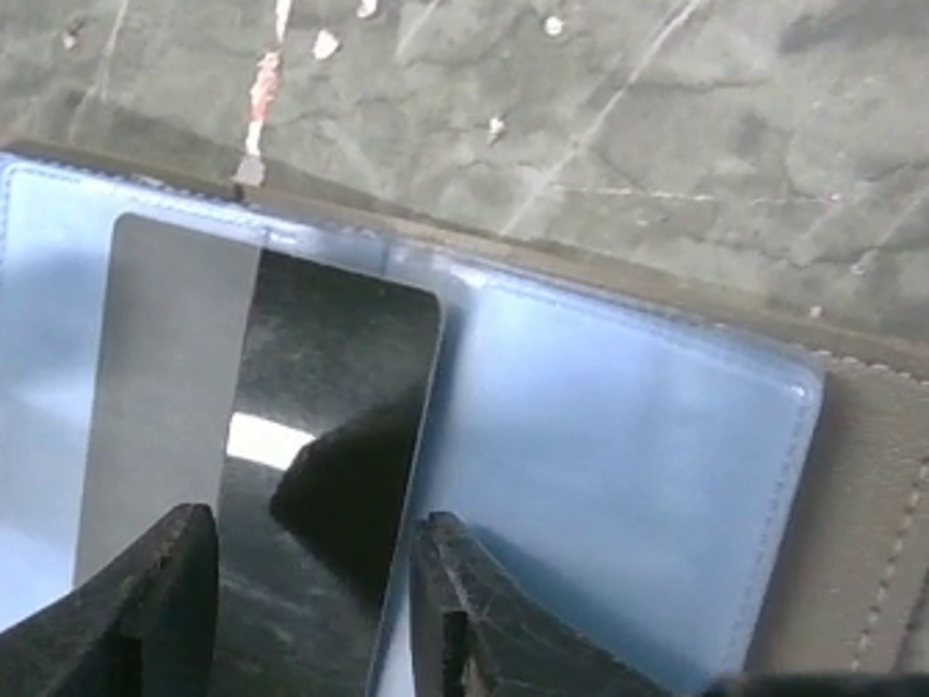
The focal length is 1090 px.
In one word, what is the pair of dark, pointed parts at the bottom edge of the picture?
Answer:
Gripper
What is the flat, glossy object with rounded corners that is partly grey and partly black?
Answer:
It appears to be a dark card.
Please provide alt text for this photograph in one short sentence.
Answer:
A dark gripper hovers over a dark, glossy item lying on pale blue stitched material beside a worn grey-green surface.
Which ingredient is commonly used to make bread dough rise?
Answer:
Yeast
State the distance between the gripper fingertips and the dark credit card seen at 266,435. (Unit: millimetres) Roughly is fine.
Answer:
18
